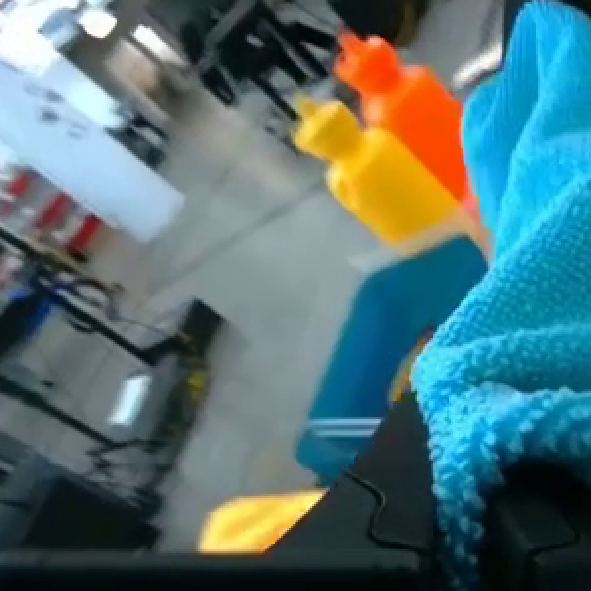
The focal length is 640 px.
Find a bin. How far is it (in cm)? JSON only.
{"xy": [366, 358], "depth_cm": 53.7}
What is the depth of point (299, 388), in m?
2.598
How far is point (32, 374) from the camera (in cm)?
370.4
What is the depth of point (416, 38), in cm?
427.4
